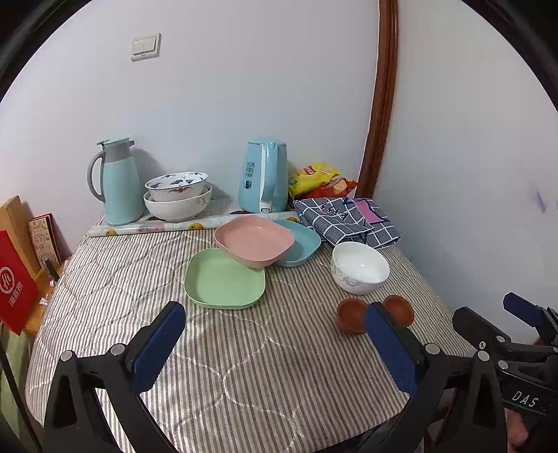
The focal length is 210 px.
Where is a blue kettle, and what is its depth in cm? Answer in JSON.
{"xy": [264, 175], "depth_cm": 48.1}
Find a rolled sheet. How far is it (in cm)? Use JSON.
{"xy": [156, 227], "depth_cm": 47.7}
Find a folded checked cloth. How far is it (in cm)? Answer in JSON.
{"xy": [345, 217], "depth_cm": 55.3}
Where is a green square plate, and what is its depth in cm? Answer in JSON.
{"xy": [225, 280], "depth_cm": 38.6}
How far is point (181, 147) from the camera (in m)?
0.561
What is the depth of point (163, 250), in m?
0.440
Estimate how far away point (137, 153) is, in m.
0.519
